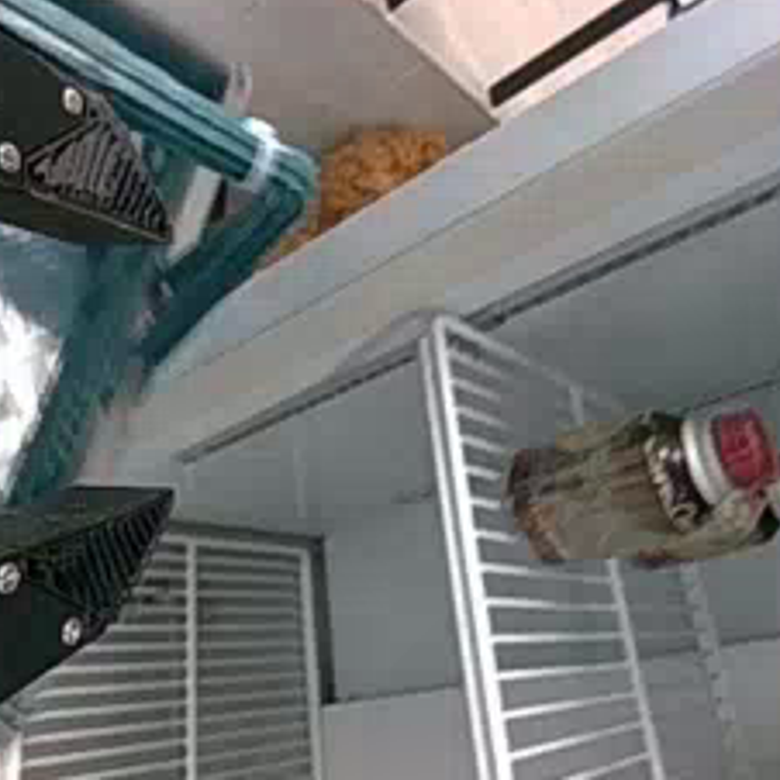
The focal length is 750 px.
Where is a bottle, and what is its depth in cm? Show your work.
Pixel: (616, 491)
Edges: (516, 514), (775, 454)
Size in pixels = √((775 - 516)² + (514 - 454)²) = 266 px
Real size ≈ 12.8 cm
Distance from the camera = focal length × real size / size in pixels = 750 × 12.8 / 266 = 36.1 cm
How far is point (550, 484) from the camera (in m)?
0.383
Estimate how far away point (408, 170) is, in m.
1.245
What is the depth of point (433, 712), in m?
0.733
